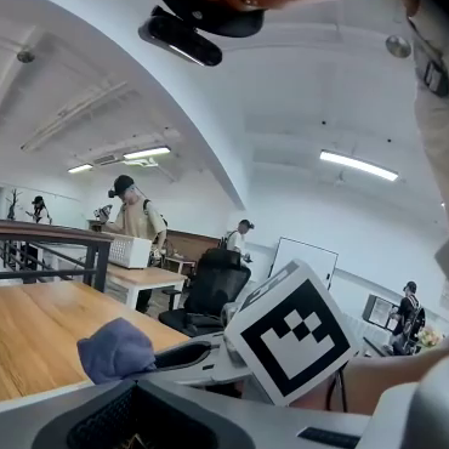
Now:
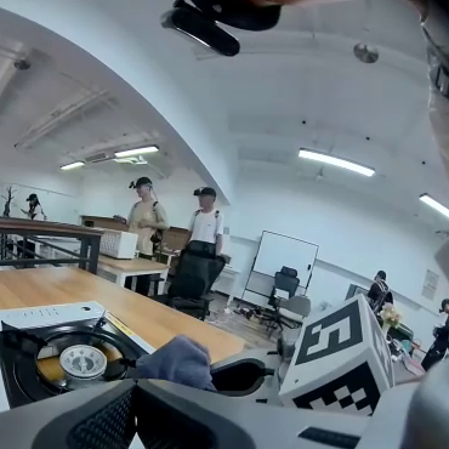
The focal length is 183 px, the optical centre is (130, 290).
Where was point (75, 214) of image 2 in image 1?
[82, 218]
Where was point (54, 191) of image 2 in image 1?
[60, 194]
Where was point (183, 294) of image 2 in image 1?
[202, 309]
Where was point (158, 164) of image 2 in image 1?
[169, 167]
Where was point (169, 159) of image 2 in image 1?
[180, 161]
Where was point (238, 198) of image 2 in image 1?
[253, 202]
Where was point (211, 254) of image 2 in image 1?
[235, 264]
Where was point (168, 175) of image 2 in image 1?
[178, 178]
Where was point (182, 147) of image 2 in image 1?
[200, 145]
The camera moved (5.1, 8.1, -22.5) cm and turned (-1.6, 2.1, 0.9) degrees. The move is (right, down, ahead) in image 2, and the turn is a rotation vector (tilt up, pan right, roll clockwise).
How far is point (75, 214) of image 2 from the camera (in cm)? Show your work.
Match in image 1: (82, 218)
Lens distortion: too large to triangulate
Depth ≈ 574.1 cm
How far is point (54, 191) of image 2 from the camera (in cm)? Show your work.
Match in image 1: (60, 194)
Lens distortion: too large to triangulate
Depth ≈ 573.9 cm
